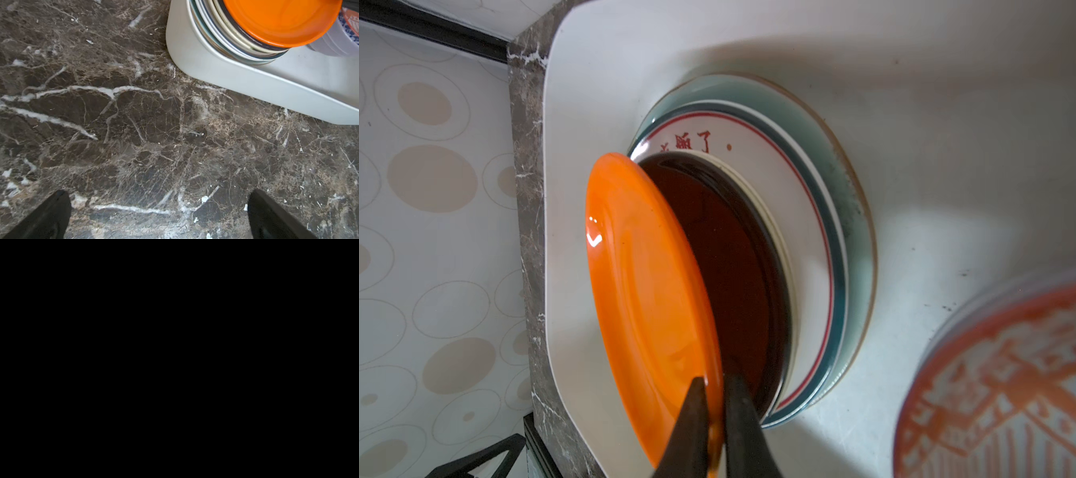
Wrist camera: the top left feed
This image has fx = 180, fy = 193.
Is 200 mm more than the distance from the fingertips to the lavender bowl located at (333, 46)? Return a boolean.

False

